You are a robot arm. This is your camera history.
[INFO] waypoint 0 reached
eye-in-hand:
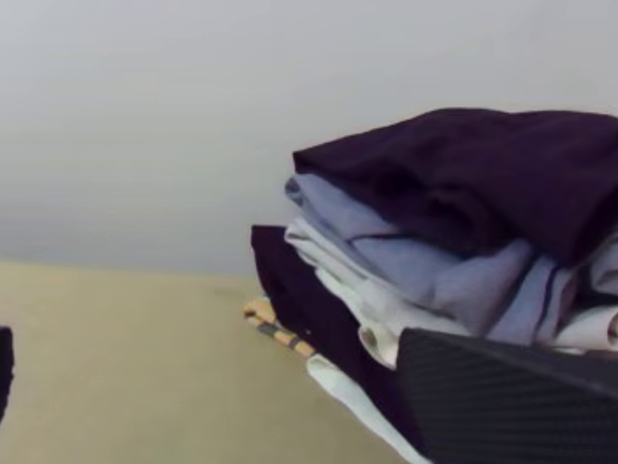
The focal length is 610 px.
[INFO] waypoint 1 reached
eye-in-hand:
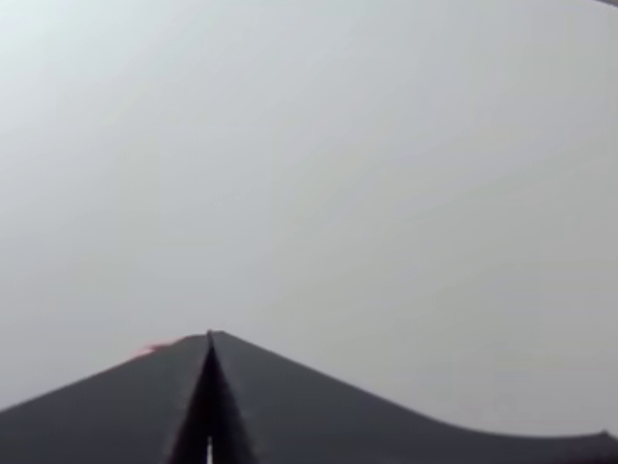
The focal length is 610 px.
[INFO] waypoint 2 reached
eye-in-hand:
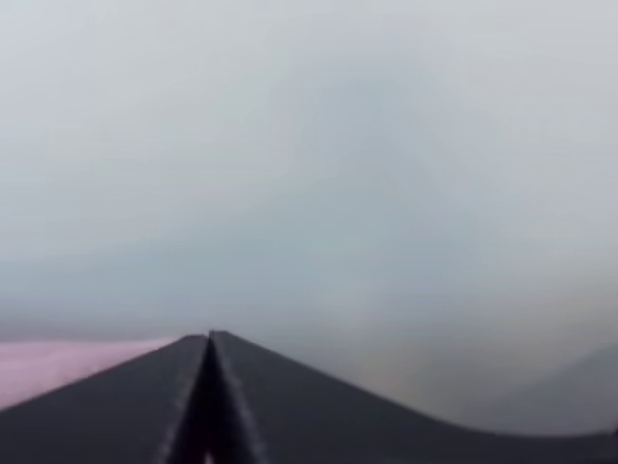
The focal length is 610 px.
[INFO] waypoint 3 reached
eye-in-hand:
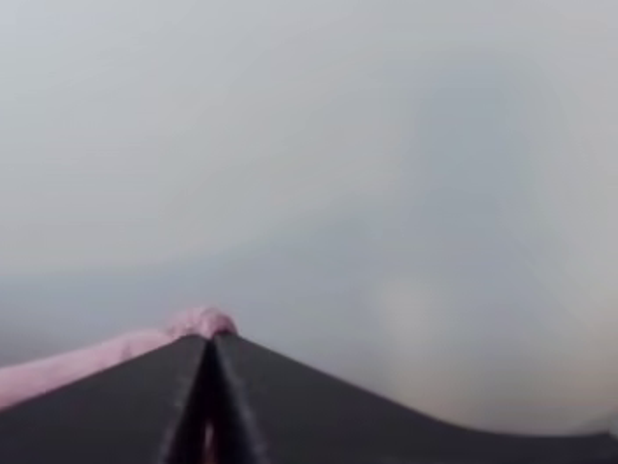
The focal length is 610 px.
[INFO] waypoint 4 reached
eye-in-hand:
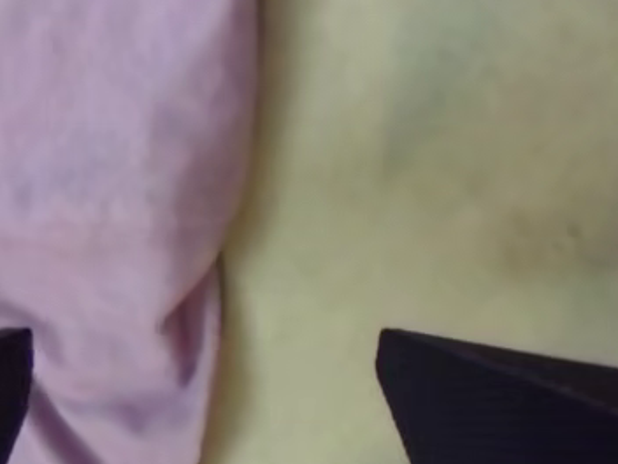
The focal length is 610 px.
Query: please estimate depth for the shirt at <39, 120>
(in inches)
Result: Around 6.1 in.
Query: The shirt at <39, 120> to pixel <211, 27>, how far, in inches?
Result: Around 2.2 in.
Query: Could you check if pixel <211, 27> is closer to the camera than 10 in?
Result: Yes.
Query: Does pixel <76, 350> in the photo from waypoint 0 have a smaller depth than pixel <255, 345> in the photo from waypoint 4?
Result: No.
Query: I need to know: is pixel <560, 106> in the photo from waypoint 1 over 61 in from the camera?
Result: No.
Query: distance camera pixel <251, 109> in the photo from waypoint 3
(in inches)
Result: Around 13.2 in.
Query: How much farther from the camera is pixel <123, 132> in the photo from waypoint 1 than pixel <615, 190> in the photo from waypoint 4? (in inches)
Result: 22.1 in.
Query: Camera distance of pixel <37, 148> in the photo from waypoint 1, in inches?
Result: Around 26.9 in.
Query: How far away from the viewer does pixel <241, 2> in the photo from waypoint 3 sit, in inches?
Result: Around 11.7 in.
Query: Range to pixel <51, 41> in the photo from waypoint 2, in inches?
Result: Around 11.5 in.
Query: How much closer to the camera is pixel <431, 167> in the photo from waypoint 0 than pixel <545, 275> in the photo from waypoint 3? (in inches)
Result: 2.1 in.
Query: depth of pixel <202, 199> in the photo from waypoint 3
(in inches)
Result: Around 14.8 in.
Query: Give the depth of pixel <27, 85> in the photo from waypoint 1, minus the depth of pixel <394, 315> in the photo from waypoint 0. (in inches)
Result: 14.3 in.
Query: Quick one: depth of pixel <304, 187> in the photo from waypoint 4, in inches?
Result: Around 5.7 in.
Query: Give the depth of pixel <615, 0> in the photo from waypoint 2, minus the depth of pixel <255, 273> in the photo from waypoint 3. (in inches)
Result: -4.6 in.
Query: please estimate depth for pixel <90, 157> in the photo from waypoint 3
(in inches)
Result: Around 14.4 in.
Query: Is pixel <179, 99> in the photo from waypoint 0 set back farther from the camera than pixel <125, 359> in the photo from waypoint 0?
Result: Yes.
